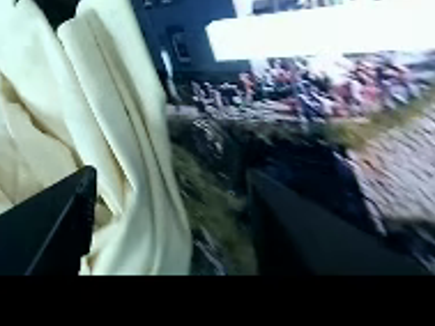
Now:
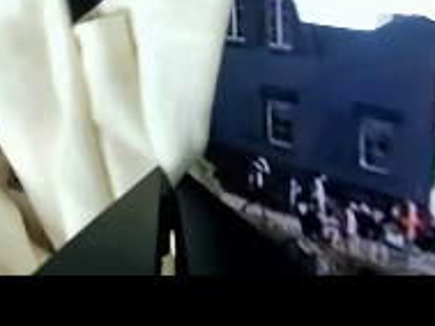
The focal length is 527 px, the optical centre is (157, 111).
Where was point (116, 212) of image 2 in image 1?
on the gripper
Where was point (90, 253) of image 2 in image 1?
on the gripper
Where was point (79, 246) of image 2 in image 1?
on the gripper
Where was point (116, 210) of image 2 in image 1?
on the gripper
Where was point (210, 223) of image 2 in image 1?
on the gripper
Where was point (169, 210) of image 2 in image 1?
on the gripper
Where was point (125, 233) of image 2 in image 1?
on the gripper
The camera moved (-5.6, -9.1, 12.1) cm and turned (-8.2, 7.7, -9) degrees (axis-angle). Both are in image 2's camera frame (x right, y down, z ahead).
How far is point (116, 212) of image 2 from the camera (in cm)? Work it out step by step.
In image 1: it moves with the camera, so can't triangulate
Depth by eye ≈ 12.6 cm
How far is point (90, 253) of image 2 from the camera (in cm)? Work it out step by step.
In image 1: it moves with the camera, so can't triangulate
Depth by eye ≈ 10.8 cm
